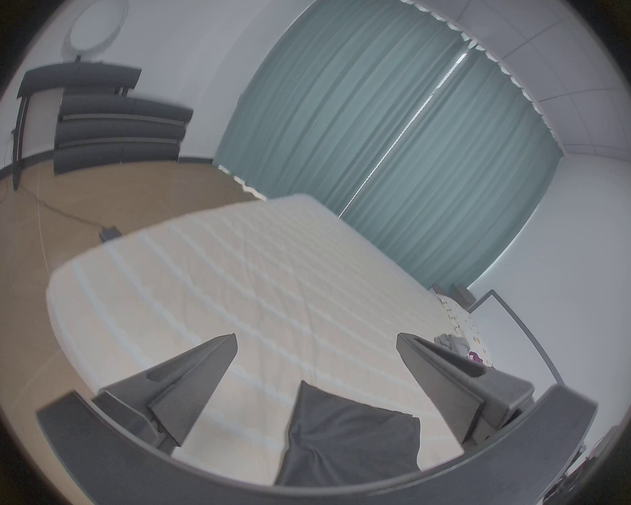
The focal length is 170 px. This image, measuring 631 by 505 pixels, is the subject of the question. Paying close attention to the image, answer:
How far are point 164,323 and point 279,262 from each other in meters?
0.337

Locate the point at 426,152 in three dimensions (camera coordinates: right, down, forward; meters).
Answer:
(0.998, -0.903, 1.276)

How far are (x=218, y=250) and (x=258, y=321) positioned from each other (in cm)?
20.1

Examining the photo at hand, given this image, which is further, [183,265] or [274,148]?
[274,148]

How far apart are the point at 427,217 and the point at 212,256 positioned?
1767mm

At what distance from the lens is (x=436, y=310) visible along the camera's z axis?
1.084 metres

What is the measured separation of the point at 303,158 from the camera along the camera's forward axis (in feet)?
5.259

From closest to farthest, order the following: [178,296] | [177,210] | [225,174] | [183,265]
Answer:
[178,296] → [183,265] → [177,210] → [225,174]

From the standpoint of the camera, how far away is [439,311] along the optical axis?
1129 mm

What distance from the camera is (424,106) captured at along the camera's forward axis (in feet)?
3.629

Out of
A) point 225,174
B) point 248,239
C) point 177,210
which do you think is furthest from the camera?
point 225,174

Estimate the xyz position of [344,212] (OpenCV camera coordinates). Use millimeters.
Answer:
(281, -395, 1681)

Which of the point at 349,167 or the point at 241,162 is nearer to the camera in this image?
the point at 349,167

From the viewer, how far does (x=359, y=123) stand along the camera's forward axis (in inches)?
53.02

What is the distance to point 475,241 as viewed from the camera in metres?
1.429

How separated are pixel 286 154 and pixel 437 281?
2147 mm

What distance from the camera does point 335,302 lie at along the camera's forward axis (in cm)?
51.9

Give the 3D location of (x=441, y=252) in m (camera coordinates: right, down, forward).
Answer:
(1.312, 0.001, 1.581)

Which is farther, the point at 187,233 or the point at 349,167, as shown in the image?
the point at 349,167

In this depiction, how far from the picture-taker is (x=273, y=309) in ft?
1.209

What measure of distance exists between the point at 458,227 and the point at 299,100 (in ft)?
6.628

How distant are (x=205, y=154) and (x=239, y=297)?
6.963ft

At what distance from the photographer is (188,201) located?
1119 mm
